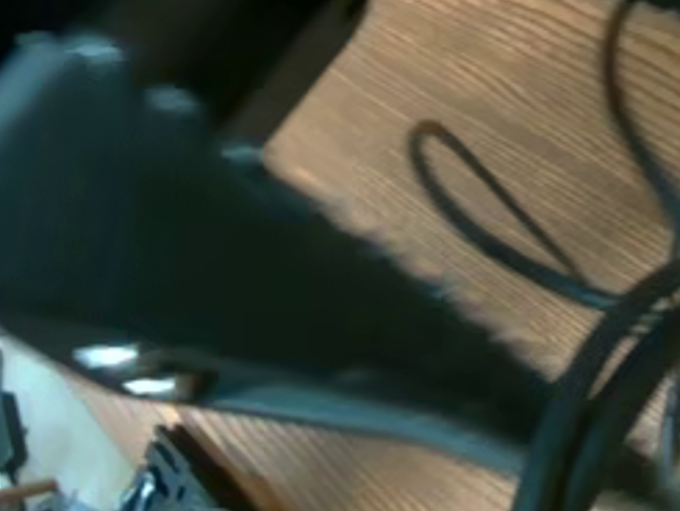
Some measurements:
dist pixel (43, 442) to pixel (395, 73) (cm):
186
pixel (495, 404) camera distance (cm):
9
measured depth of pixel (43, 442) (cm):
220
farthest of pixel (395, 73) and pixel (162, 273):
pixel (395, 73)
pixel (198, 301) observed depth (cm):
8
